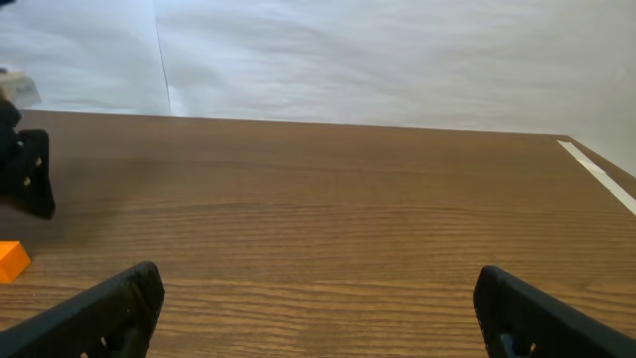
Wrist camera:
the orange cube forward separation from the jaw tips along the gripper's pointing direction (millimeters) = 143
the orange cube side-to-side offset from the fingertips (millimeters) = 273 left
